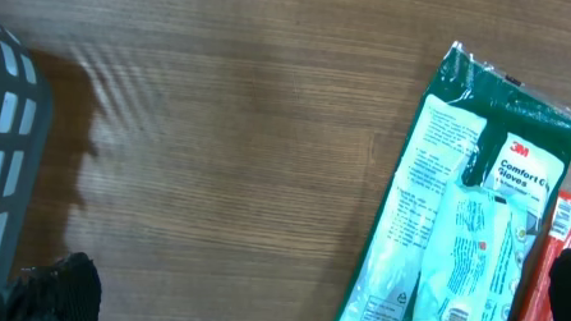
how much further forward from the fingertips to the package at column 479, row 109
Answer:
Still 23.0cm.
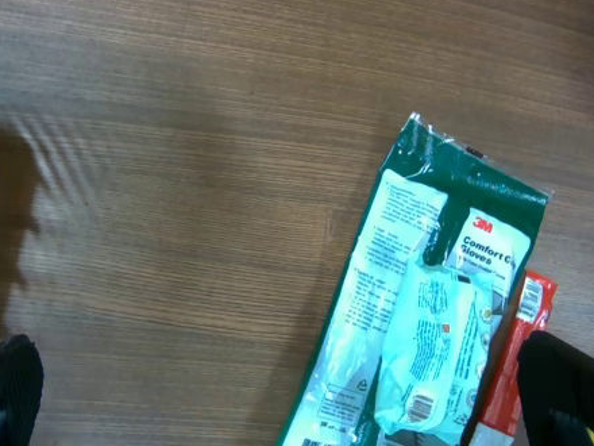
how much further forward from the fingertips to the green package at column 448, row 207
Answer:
Still 22.0cm.
